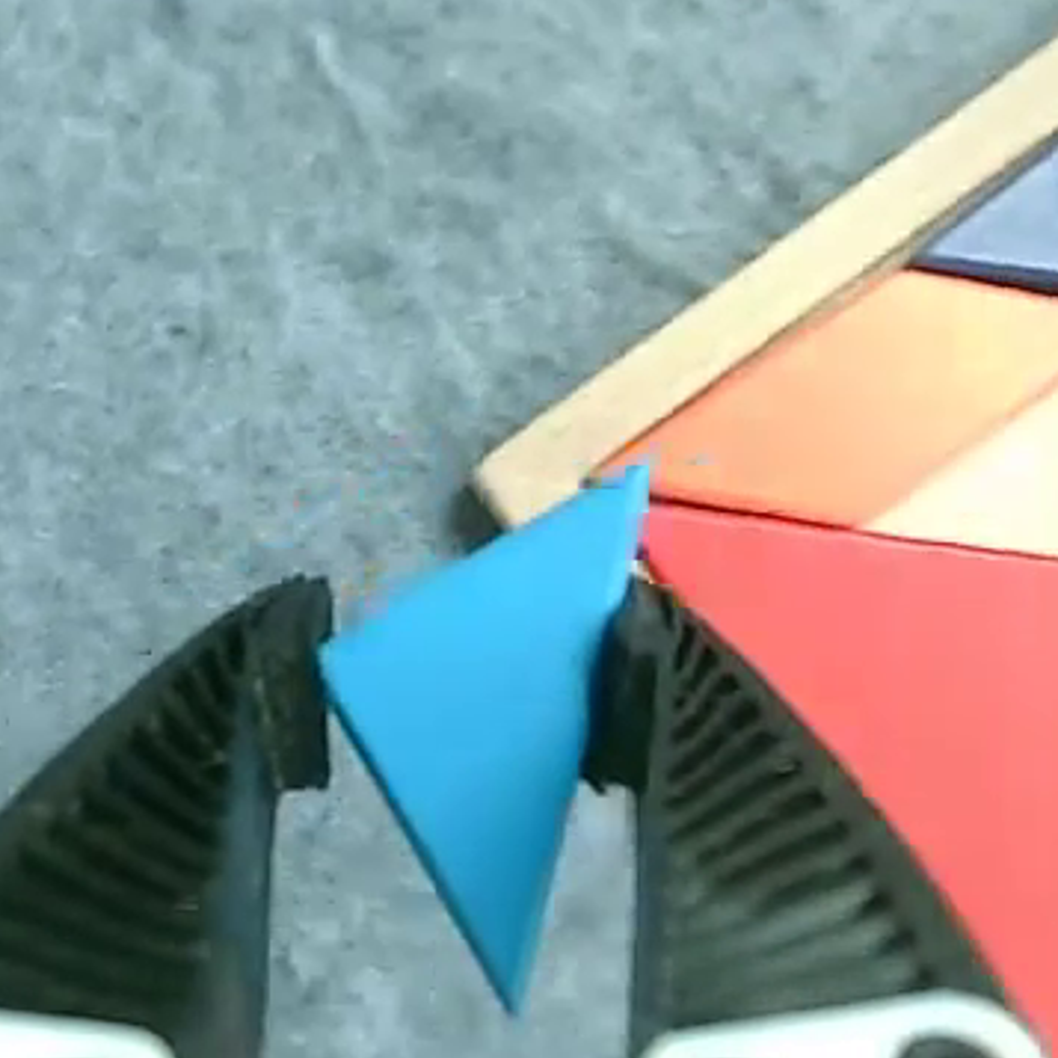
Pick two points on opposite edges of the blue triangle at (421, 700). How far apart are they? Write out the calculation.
True size: about 2.4 cm
Endpoints: (324, 676), (586, 741)
Size in the image = sqrt((586 - 324)^2 + (741 - 676)^2) = 270 px
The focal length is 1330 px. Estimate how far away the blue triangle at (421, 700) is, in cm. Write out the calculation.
Depth = focal length * true size / size in the image = 1330 * 2.4 / 270 = 11.8 cm
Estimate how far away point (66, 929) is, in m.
0.083
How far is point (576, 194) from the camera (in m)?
0.184
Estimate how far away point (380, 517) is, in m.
0.173
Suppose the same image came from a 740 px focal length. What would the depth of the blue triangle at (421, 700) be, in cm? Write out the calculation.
Depth = focal length * true size / size in the image = 740 * 2.4 / 270 = 6.6 cm
